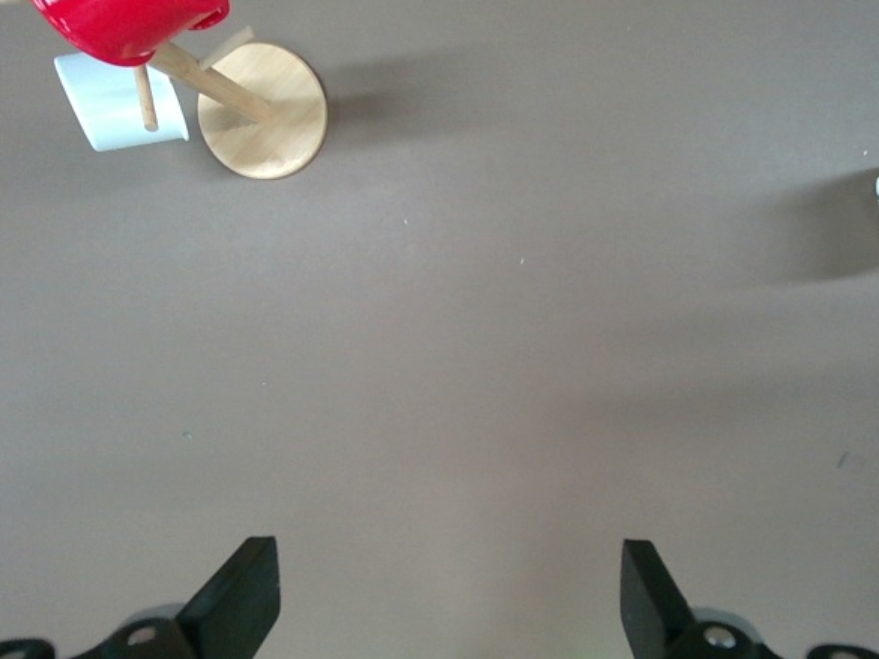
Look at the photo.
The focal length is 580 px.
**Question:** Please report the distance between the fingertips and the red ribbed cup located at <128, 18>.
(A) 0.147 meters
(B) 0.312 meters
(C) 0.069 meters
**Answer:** B

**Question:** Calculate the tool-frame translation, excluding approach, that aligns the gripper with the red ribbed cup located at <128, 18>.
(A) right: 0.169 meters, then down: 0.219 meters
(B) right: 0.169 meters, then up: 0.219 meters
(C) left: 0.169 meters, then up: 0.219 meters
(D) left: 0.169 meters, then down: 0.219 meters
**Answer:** C

